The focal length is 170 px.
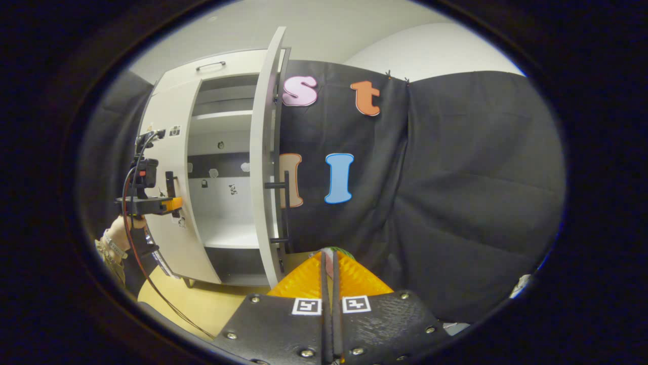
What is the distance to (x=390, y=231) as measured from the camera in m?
0.95

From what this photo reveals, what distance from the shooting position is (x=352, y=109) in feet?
2.42

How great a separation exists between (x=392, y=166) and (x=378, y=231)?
47.8 cm

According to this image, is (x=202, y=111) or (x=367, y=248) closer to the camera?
(x=202, y=111)

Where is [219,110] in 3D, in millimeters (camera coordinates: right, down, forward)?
(-483, -397, 555)

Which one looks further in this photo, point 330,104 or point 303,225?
point 303,225

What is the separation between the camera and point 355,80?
68.3cm

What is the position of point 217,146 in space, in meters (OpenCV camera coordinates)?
(-0.473, -0.204, 0.587)

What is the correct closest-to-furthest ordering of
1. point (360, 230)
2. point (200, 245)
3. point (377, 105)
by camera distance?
point (200, 245) < point (377, 105) < point (360, 230)

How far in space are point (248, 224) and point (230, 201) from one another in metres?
0.15

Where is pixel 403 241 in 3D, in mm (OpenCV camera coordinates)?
(443, 350, 797)

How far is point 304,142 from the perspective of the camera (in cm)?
76.4

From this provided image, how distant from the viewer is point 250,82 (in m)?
0.45

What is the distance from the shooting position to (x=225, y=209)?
64.8 cm

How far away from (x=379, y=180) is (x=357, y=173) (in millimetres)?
127

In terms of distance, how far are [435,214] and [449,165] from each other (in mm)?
257

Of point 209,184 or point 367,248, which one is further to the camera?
point 367,248

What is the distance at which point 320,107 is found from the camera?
2.379ft

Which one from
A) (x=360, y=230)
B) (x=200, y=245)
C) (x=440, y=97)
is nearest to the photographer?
(x=200, y=245)

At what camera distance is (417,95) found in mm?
641

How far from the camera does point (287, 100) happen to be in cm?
67.0

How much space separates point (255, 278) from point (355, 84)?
1151 millimetres

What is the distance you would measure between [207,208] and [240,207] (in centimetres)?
17.4
